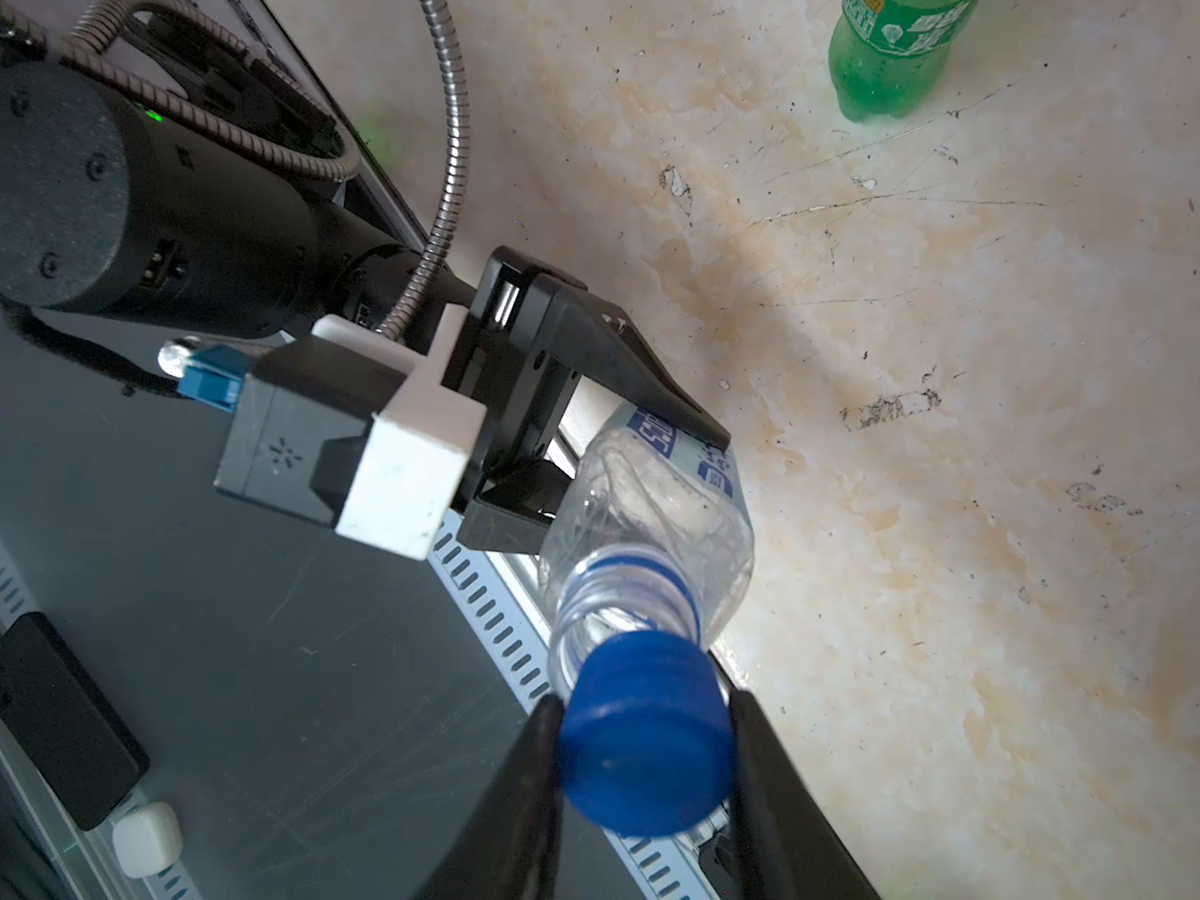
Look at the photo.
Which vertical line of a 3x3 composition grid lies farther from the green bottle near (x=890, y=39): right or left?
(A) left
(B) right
A
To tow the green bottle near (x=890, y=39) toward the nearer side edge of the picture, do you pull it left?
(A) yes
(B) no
B
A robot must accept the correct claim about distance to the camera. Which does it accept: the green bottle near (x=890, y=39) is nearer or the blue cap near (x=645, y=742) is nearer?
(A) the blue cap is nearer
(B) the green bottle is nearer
A
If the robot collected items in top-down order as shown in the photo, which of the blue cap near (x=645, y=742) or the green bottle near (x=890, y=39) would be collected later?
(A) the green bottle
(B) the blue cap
B
